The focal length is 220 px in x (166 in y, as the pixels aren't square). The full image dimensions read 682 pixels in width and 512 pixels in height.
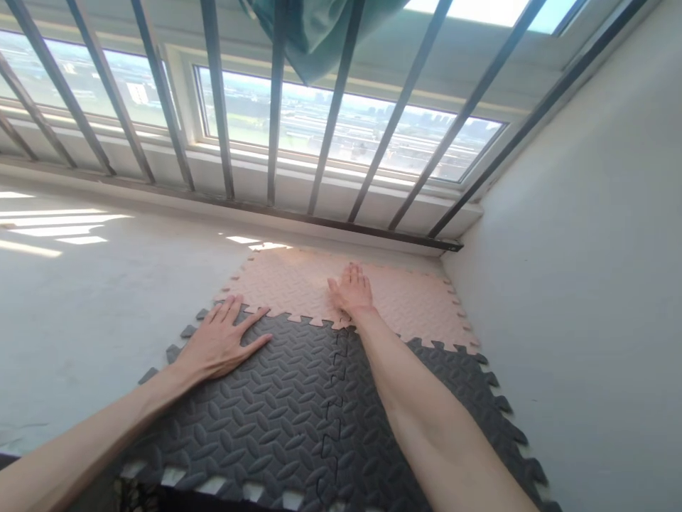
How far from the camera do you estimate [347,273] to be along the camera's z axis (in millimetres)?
570

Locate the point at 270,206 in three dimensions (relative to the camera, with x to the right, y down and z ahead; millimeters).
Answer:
(-209, -190, 631)

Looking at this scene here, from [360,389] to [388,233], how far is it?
0.499 meters

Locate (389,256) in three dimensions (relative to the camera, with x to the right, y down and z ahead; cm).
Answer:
(15.3, 0.1, 73.6)

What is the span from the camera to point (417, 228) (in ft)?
2.339

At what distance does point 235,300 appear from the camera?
1.484 ft

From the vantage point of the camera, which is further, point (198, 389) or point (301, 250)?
point (301, 250)

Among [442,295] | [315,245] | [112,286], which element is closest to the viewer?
[112,286]

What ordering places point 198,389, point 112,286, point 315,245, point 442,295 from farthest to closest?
point 315,245 > point 442,295 > point 112,286 > point 198,389

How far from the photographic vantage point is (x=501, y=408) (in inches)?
15.78

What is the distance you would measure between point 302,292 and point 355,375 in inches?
9.37

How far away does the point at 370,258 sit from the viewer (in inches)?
27.51

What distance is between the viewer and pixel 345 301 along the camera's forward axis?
46.2cm

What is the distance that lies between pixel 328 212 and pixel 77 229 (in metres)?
0.701

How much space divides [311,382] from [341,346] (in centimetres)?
9.8

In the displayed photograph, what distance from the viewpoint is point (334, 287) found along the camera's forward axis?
0.519m

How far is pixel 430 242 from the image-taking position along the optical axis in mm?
693

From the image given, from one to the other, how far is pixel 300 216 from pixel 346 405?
1.907 feet

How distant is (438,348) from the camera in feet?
1.553

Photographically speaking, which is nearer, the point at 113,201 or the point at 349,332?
the point at 349,332

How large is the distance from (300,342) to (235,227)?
0.534m

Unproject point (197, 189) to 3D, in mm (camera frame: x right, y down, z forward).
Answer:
(-430, -263, 622)
